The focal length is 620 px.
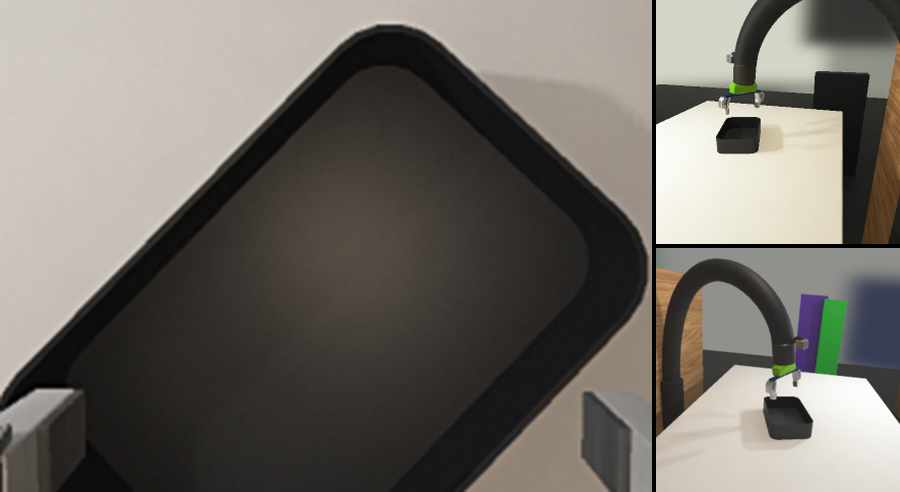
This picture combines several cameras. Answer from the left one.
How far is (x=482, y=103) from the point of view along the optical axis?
203mm

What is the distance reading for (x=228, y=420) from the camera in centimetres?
24.5

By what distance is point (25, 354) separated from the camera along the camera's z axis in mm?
251

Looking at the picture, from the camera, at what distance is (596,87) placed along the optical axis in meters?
0.235

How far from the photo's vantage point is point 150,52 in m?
0.244

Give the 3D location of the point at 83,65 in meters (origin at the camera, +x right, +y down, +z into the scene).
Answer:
(-0.099, -0.074, 0.246)

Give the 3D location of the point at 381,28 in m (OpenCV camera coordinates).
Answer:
(0.018, -0.070, 0.193)

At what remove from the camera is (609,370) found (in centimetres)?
23.9

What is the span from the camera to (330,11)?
239mm

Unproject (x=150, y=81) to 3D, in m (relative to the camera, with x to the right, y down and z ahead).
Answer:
(-0.071, -0.067, 0.244)

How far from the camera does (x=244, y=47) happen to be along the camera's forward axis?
0.242m

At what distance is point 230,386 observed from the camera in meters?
0.244
